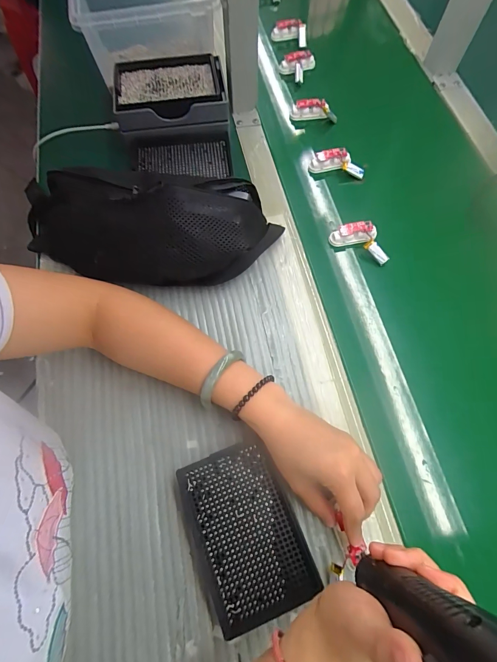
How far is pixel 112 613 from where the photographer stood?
0.998 ft

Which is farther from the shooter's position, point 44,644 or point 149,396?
point 149,396

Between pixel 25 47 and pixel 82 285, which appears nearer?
pixel 82 285

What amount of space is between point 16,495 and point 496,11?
86.9 centimetres

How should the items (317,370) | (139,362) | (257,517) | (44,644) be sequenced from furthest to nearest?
(317,370)
(139,362)
(257,517)
(44,644)

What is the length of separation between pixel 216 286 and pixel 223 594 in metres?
0.309

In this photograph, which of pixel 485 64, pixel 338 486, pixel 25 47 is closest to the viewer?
pixel 338 486

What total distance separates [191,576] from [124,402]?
0.580 feet

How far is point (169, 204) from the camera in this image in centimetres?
36.3

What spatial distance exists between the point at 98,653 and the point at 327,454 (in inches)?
10.30

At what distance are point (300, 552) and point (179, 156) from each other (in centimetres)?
51.0

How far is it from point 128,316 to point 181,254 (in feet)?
0.300

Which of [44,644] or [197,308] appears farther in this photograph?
[197,308]

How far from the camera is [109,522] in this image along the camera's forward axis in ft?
1.081

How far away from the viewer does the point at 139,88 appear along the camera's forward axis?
18.52 inches

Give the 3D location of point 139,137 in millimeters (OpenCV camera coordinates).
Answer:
(-155, -276, 486)

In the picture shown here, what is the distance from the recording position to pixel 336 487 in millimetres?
281

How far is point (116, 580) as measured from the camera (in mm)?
312

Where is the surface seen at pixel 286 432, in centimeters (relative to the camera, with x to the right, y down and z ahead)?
(3.4, 9.0, 30.3)

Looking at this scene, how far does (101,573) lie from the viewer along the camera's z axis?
0.314 meters

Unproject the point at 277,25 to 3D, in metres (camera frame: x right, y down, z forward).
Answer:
(0.053, -0.546, 0.610)

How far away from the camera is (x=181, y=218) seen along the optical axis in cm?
36.6

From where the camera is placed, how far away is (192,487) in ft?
1.067
